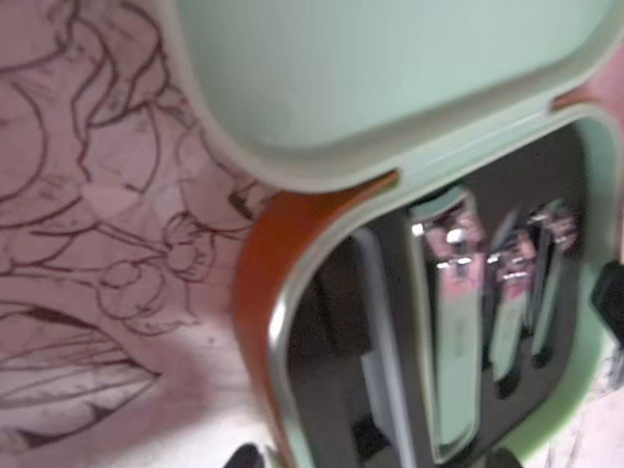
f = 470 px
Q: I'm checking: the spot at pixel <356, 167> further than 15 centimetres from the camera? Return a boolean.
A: False
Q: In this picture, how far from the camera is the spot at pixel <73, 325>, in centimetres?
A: 9.0 centimetres.
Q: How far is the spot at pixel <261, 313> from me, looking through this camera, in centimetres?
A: 8.7 centimetres.
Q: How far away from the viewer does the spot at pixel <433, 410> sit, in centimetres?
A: 12.5 centimetres.
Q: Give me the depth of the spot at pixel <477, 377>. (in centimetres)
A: 12.8 centimetres.
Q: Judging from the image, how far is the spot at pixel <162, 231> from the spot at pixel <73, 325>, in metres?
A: 0.021 metres.
